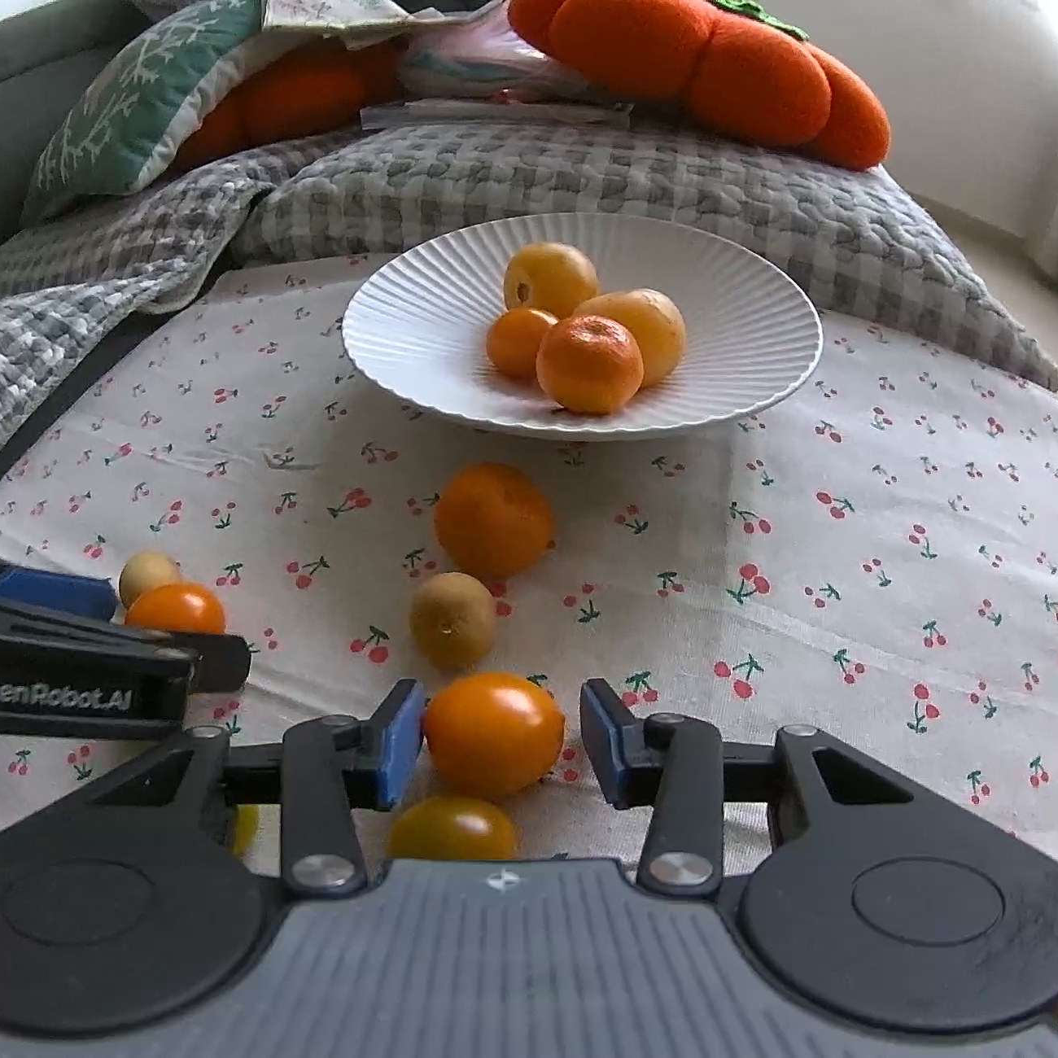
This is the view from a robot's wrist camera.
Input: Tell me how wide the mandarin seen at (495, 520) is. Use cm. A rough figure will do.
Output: 4 cm
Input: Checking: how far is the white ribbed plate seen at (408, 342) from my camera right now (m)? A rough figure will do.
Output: 0.26 m
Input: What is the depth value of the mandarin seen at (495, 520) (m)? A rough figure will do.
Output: 0.19 m
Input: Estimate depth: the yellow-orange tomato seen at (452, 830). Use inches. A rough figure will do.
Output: 5 in
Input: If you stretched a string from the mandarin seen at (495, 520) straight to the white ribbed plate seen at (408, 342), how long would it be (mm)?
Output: 116 mm
